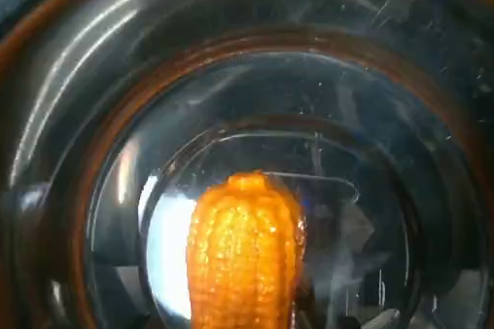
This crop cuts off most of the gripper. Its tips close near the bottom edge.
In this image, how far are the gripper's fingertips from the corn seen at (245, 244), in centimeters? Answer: ~4.2 centimeters
